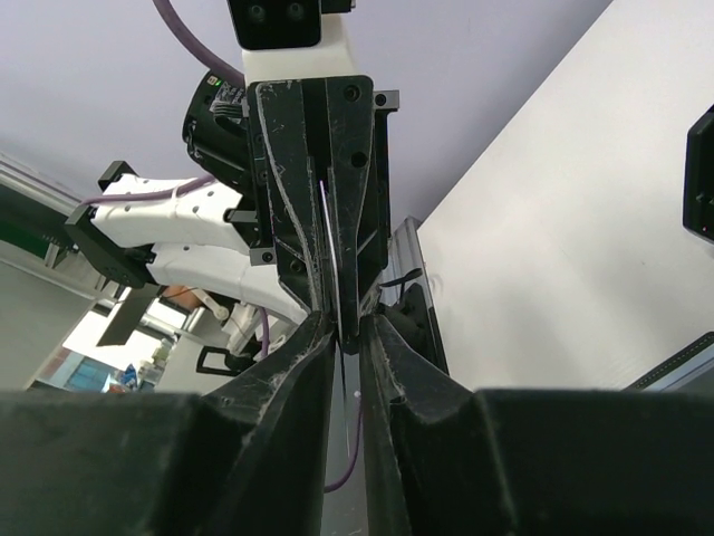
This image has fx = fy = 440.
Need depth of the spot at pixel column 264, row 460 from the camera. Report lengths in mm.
~49 millimeters.
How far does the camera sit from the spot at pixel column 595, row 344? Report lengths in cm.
~32.7 centimeters.
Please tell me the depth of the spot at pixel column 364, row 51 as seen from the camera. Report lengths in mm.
~637 millimeters.
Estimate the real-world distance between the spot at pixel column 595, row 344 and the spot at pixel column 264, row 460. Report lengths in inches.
~13.4 inches.
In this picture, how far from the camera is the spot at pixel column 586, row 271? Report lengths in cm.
~36.9 centimeters.
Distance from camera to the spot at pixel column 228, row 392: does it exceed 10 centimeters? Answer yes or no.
No.
